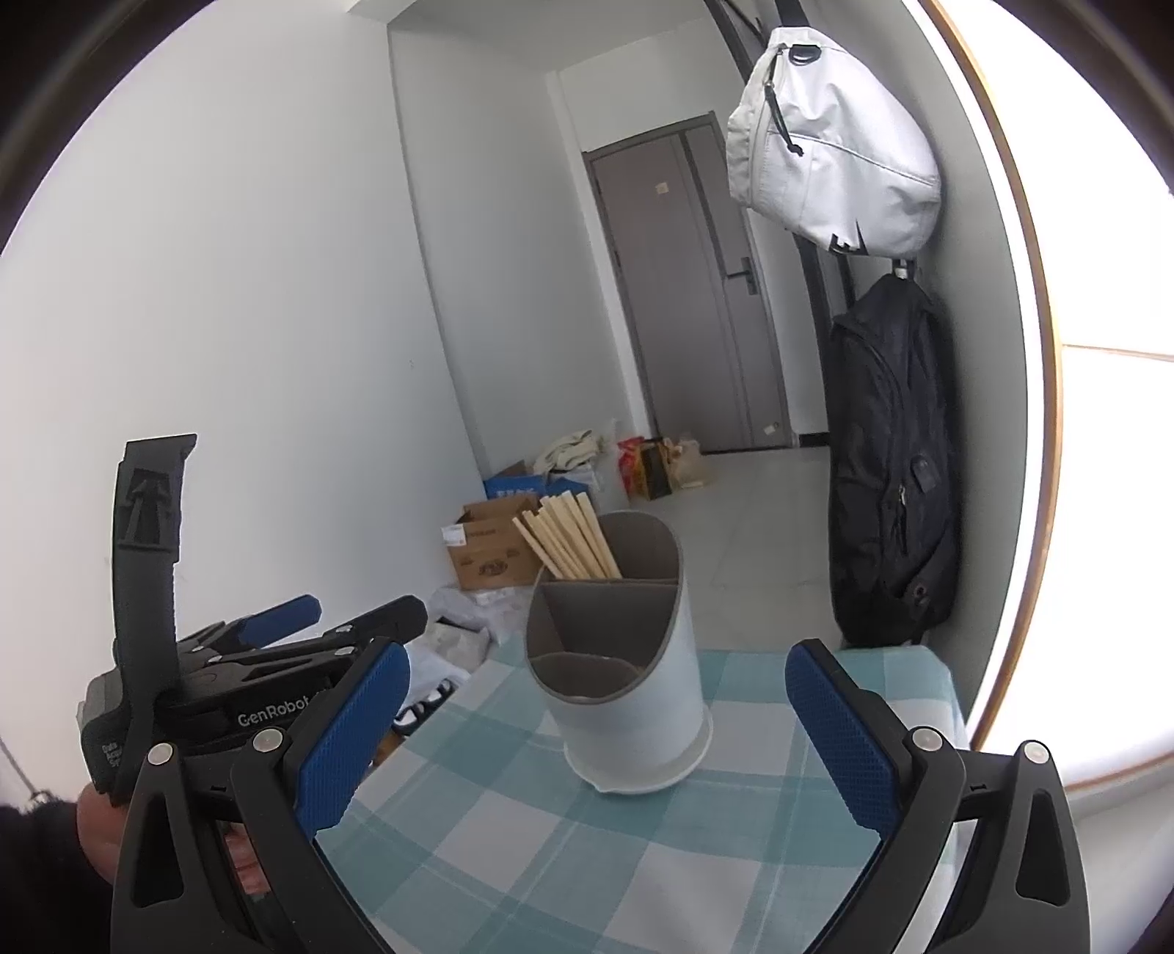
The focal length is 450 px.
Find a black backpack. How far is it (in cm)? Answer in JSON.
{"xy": [890, 398], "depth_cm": 37.9}
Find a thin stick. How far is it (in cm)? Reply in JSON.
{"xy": [519, 525], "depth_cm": 32.3}
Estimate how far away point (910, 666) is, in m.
0.31
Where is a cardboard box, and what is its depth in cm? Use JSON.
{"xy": [491, 555], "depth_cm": 128.1}
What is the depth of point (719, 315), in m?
2.31
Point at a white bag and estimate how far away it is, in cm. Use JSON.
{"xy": [837, 164], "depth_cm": 29.3}
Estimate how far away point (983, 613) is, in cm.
32.7
